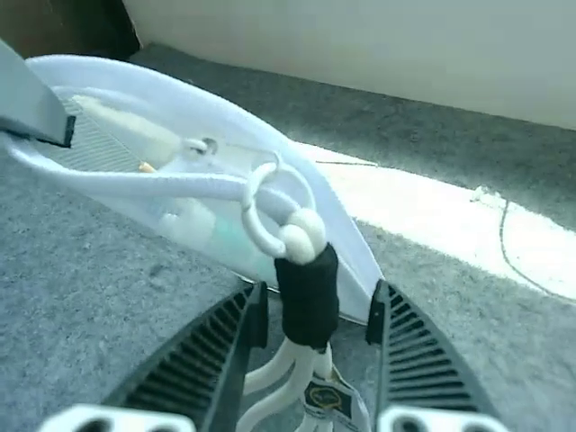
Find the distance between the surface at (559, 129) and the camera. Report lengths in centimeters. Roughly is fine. It's 39 centimeters away.
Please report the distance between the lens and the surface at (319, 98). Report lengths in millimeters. The surface at (319, 98) sits about 487 millimeters away.
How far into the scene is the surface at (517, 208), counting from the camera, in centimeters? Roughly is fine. It's about 33 centimeters away.
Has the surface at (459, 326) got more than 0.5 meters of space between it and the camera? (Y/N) N
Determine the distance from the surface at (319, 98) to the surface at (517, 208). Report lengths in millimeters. It's about 258 millimeters.
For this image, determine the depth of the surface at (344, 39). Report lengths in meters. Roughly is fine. It's roughly 0.45 meters from the lens.
